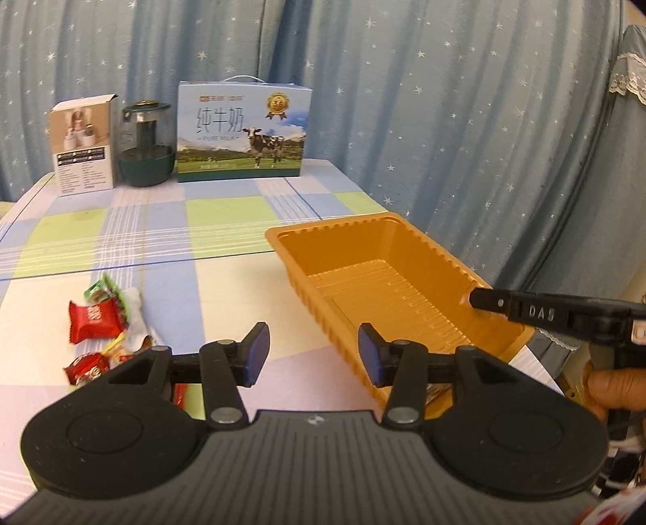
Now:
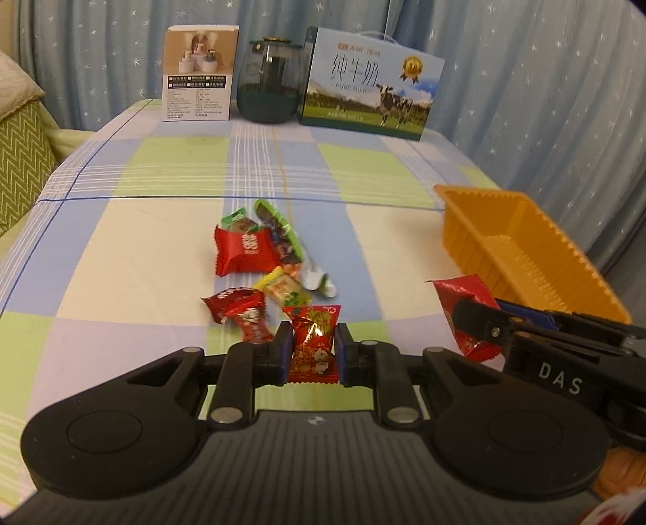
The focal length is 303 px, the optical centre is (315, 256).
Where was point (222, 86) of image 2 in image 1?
[102, 157]
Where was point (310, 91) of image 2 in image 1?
[180, 148]
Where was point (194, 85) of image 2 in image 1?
[79, 159]
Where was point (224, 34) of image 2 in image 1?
[97, 108]
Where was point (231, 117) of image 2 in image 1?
[116, 185]
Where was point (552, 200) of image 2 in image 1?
[468, 203]
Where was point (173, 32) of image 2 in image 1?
[56, 112]
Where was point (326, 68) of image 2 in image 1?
[191, 123]
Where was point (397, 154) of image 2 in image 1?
[268, 196]
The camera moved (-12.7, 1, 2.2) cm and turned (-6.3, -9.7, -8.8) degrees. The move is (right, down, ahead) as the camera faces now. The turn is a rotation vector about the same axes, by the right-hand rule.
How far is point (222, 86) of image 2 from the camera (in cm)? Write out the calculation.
In image 1: (102, 157)
Lens distortion: too large to triangulate
Depth: about 47.4 cm
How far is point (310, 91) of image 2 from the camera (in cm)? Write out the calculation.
In image 1: (180, 148)
Lens distortion: too large to triangulate
Depth: about 51.3 cm
